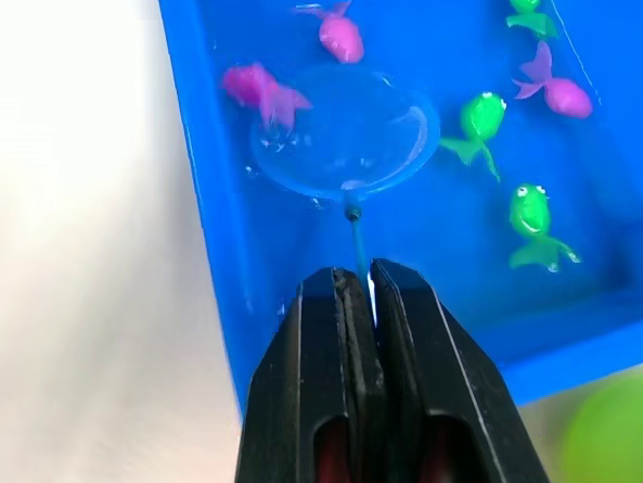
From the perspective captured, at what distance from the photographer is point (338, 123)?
16.2 cm

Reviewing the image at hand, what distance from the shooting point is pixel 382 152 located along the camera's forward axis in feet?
0.51

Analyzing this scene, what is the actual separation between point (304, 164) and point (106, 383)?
11.6 centimetres

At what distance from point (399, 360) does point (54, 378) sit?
15.9 centimetres

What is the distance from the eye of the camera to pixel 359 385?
2.40 inches

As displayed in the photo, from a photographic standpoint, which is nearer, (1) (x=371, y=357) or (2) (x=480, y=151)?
(1) (x=371, y=357)

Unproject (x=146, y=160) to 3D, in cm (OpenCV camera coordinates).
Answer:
(-7.6, -3.6, 18.7)

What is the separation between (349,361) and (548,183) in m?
0.16

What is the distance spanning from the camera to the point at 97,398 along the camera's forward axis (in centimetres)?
16.7

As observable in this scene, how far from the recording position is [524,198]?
174mm

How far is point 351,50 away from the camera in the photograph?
0.18 m

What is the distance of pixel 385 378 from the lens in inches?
2.68

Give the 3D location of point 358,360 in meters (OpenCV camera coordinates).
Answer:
(0.006, 0.018, 0.064)

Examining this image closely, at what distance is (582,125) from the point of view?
19.4 cm

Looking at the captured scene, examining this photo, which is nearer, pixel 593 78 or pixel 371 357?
pixel 371 357

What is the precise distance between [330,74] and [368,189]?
56 mm

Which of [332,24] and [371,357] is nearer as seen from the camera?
[371,357]
